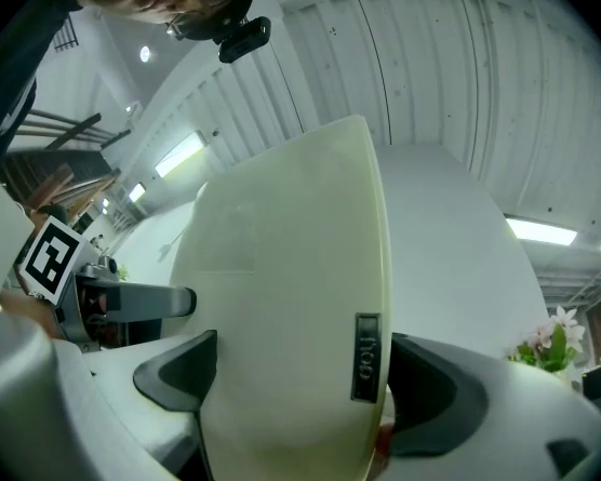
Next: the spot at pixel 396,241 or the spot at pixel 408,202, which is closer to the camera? spot at pixel 396,241
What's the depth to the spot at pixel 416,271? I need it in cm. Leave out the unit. 40.7
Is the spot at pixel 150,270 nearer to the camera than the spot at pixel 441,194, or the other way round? spot at pixel 441,194
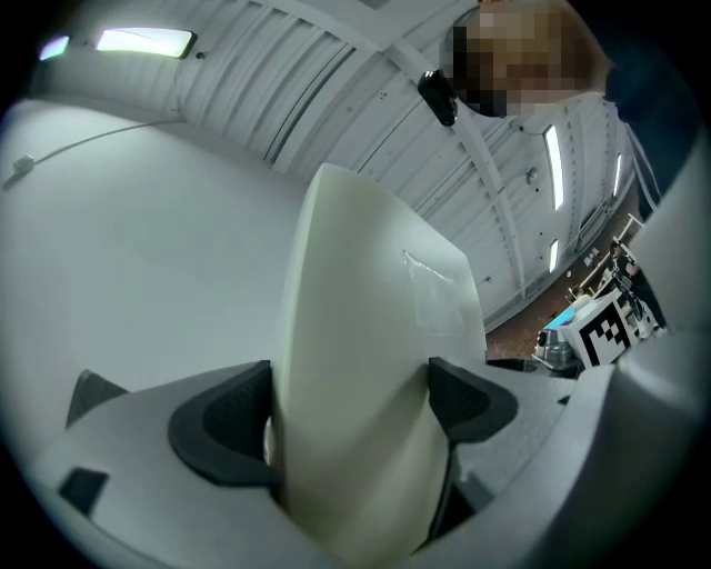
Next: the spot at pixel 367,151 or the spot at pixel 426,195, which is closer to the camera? spot at pixel 367,151
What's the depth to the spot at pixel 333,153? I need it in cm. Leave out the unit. 112.4
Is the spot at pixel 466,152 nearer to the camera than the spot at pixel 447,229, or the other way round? spot at pixel 466,152
